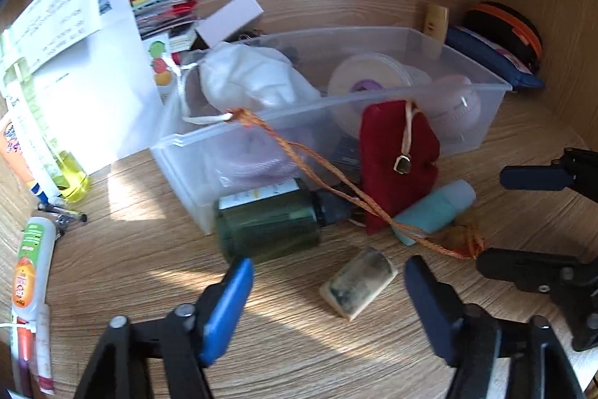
Where is the dark green bottle seen at x=272, y=222 relative to the red velvet pouch seen at x=393, y=190 in the image, left or right?
a: right
b: left
Answer: b
In this gripper camera view, is the dark green bottle seen at x=272, y=222 too wide to fit between fingers that open to 7 cm?
a: Yes
b: No
Answer: b
